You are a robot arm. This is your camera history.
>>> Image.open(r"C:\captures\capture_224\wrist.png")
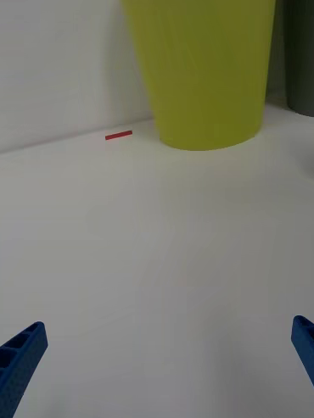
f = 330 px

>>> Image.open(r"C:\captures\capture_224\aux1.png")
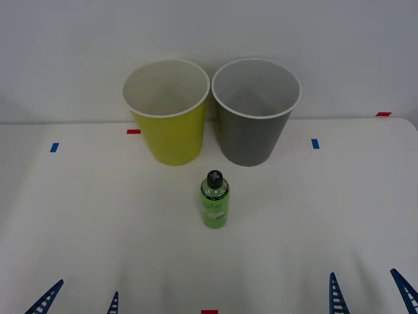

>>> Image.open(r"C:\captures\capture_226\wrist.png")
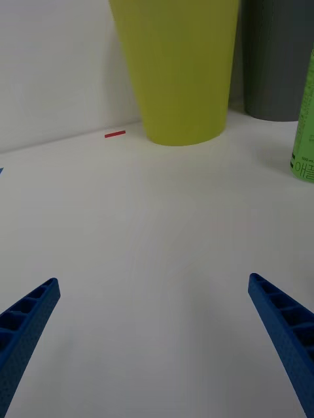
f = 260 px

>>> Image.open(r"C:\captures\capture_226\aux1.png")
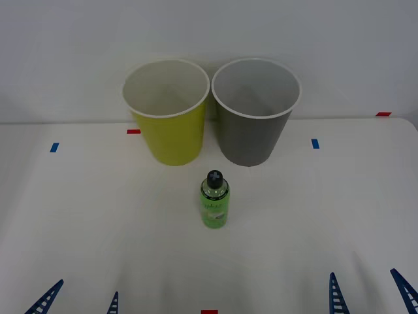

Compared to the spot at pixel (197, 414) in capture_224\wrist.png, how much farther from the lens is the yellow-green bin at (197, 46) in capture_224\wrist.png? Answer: 0.216 m
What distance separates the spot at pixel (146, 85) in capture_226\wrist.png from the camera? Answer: 0.404 m
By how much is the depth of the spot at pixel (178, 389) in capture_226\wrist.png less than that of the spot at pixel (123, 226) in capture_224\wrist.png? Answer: 0.186 m
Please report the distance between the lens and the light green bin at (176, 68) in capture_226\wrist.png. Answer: 0.372 m
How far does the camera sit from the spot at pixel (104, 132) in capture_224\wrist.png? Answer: 0.581 m
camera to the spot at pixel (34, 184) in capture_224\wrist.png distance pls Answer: 0.460 m
